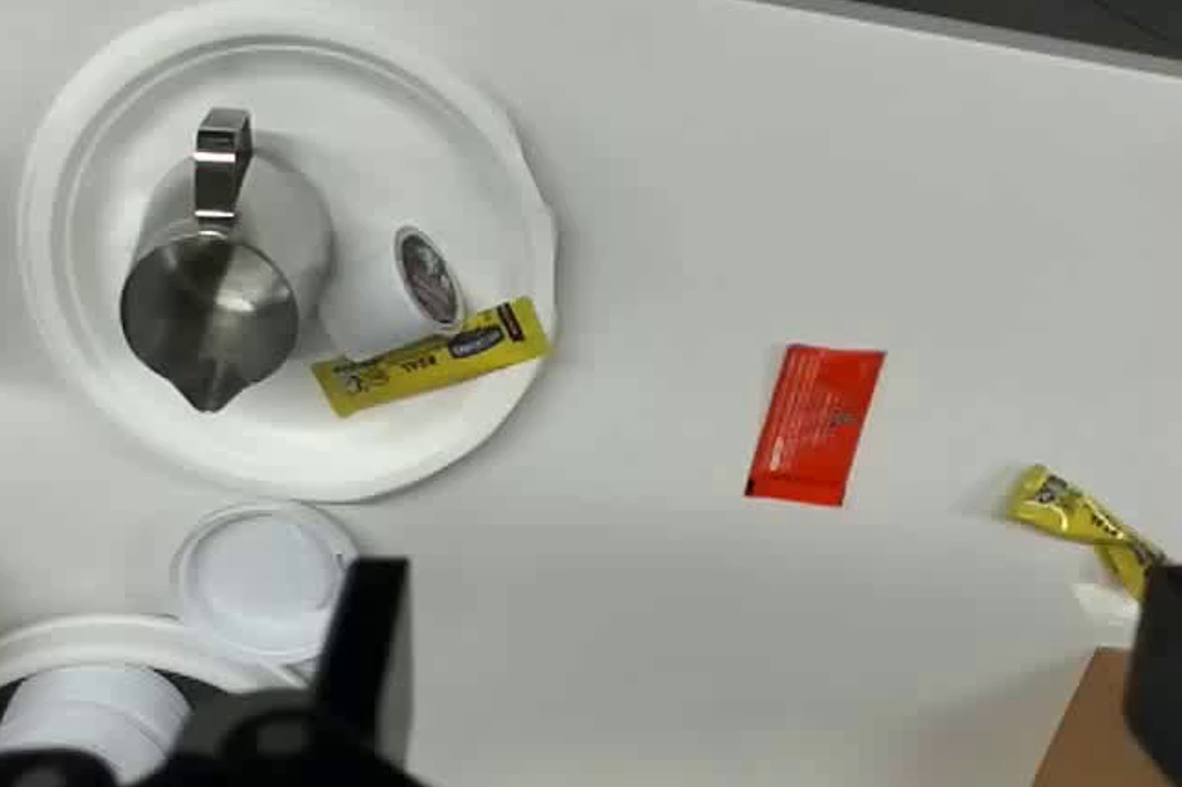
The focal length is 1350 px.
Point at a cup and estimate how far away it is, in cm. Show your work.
Pixel: (397, 301)
Opposite edges: (325, 329), (449, 268)
Size in the image = √((449 − 325)² + (329 − 268)²) = 138 px
True size ≈ 5.8 cm
Depth = focal length × true size ÷ size in the image = 1350 × 5.8 ÷ 138 = 56.7 cm
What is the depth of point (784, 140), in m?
0.56
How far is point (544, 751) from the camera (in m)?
0.73
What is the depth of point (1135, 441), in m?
0.64
